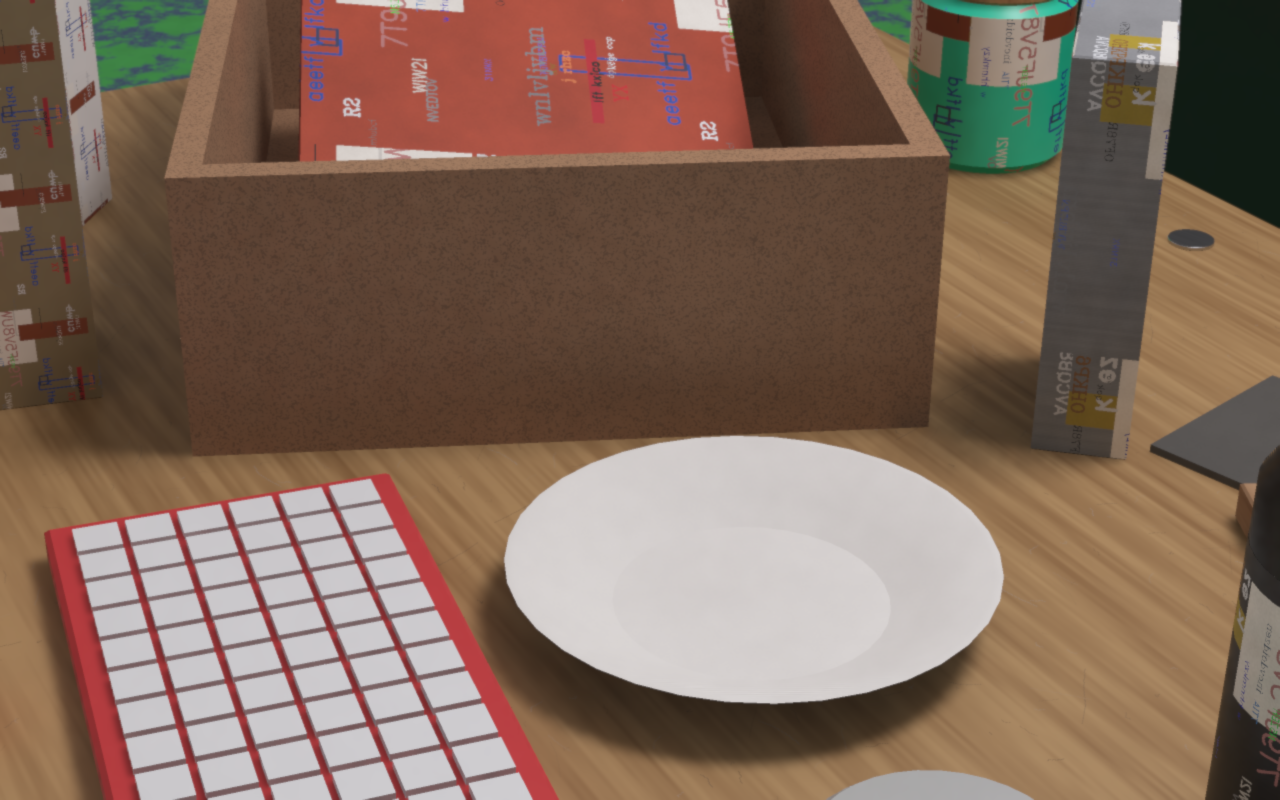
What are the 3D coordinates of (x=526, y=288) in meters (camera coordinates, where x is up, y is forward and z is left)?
(0.044, 0.854, 0.044)

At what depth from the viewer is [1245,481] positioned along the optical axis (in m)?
0.856

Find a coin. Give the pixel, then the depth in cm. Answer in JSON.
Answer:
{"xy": [1190, 240], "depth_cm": 106.7}

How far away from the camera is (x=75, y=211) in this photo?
2.878 feet

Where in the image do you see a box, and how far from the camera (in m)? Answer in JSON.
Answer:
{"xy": [1105, 224], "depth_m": 0.834}

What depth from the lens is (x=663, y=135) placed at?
107.4 cm

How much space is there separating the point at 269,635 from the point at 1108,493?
1.096 ft

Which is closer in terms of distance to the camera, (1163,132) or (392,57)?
(1163,132)

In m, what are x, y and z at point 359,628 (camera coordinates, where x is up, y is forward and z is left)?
(-0.077, 0.738, 0.095)

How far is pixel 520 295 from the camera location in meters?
0.855

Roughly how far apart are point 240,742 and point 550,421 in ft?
0.792

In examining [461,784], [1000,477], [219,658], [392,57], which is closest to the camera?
[461,784]

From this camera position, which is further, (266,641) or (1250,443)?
(1250,443)

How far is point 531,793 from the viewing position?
665 mm

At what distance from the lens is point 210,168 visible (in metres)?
0.827

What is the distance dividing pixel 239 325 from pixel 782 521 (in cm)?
22.4

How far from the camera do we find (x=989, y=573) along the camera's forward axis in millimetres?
763

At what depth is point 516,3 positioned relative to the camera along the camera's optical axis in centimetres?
112.0

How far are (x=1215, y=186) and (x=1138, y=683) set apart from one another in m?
0.748
